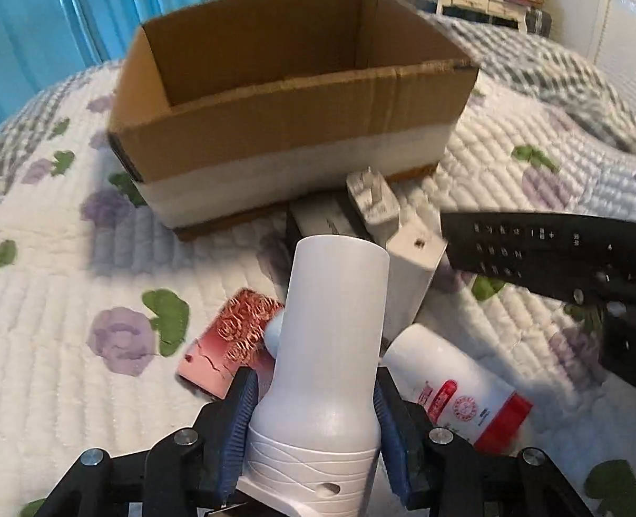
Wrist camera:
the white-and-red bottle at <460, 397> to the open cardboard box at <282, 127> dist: 15.3 centimetres.
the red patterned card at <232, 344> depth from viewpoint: 16.2 centimetres.
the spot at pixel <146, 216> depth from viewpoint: 22.0 centimetres.
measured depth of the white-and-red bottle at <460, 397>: 12.2 centimetres.
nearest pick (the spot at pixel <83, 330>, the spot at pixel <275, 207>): The spot at pixel <83, 330>.
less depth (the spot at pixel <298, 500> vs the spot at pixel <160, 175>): The spot at pixel <298, 500>.
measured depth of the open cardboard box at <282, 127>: 15.6 centimetres.
